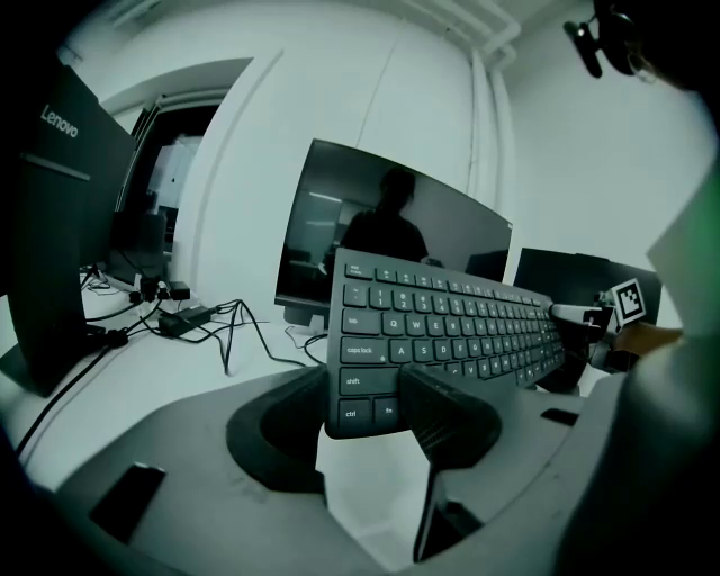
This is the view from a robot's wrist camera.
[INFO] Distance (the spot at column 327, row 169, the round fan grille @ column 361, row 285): not in the image
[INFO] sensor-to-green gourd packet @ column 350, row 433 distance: no green gourd packet visible
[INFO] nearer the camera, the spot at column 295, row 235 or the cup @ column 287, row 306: not found
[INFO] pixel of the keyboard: column 451, row 326
